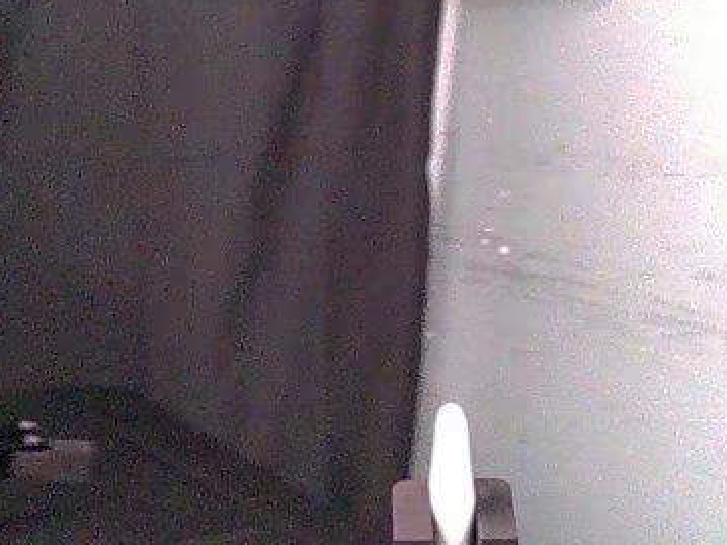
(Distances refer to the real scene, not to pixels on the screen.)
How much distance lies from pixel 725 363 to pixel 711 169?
0.556ft

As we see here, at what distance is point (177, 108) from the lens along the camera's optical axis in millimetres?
740

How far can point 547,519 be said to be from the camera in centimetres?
84.4

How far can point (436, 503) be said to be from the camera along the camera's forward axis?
0.146 meters

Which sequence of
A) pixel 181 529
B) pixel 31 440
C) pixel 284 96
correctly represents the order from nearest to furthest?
1. pixel 31 440
2. pixel 181 529
3. pixel 284 96

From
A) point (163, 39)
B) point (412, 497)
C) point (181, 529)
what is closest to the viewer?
point (412, 497)

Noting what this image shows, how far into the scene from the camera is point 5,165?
0.679 metres

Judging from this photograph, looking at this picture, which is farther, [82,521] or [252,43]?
[252,43]

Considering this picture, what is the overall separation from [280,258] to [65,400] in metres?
0.240

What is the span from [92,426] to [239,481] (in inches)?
5.87

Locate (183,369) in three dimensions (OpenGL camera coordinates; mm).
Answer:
(-178, -95, -809)

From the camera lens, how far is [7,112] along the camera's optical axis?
2.197ft

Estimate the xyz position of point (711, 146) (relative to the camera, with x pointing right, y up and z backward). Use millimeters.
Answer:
(301, 108, -669)

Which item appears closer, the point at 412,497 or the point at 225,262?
the point at 412,497

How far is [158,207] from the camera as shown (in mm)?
757

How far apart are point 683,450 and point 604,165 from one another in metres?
0.271

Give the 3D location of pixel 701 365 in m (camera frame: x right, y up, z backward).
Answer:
(0.300, -0.082, -0.704)

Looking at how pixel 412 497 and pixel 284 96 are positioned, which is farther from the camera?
pixel 284 96

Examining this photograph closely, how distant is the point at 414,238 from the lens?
2.863ft

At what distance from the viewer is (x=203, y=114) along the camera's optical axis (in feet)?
2.470

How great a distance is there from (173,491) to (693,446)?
0.451 meters

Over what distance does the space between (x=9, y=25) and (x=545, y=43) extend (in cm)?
48.8

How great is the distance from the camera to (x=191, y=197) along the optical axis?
76.9cm
